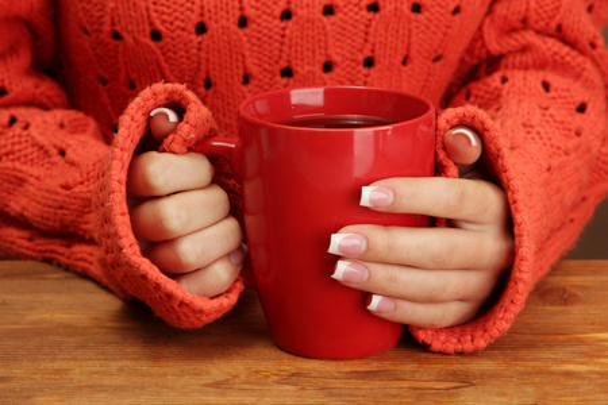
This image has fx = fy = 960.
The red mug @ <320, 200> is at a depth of 0.43 metres.
